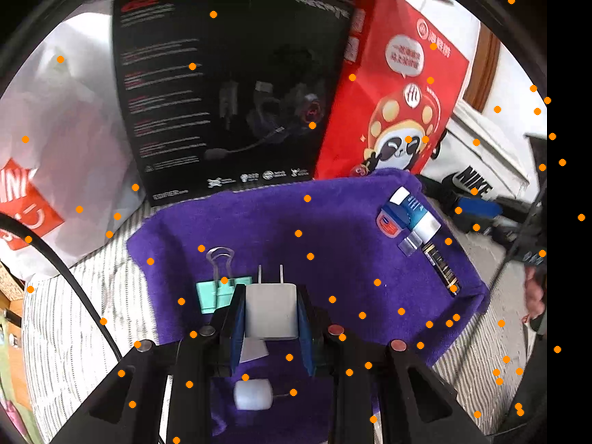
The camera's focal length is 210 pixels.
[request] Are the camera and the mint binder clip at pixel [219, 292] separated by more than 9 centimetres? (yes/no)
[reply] Yes.
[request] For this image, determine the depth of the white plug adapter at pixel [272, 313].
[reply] 10.2 centimetres.
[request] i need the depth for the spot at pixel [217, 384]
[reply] 12.0 centimetres.
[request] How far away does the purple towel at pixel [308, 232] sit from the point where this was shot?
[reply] 21.2 centimetres.
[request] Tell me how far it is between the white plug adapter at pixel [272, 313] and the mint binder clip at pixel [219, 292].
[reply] 6.3 centimetres.
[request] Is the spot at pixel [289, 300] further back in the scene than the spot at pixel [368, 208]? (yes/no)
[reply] No.
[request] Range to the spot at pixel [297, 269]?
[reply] 18.7 centimetres.
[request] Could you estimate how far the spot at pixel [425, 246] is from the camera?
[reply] 21.3 centimetres.
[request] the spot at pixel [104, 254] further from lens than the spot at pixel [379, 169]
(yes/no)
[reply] No.
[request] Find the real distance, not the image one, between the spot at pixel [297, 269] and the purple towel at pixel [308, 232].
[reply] 4.5 centimetres.
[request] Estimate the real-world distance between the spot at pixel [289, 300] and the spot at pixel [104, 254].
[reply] 20.4 centimetres.
